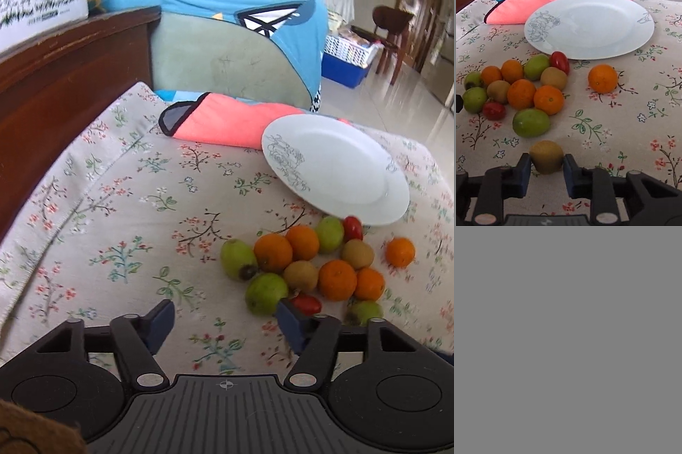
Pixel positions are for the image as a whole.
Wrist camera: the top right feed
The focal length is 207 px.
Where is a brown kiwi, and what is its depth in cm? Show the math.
Pixel: (546, 156)
Opposite edges: (542, 140), (553, 173)
Span in the image = sqrt((553 - 542)^2 + (173 - 140)^2) = 35 px
Real span: about 2.4 cm
Depth = focal length * real span / span in the image = 207 * 2.4 / 35 = 14.2 cm
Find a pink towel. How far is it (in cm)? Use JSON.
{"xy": [515, 8], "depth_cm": 37.4}
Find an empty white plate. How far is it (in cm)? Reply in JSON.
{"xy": [589, 25], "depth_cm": 30.4}
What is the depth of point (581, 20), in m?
0.32
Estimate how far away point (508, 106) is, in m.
0.23
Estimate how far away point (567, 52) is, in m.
0.26
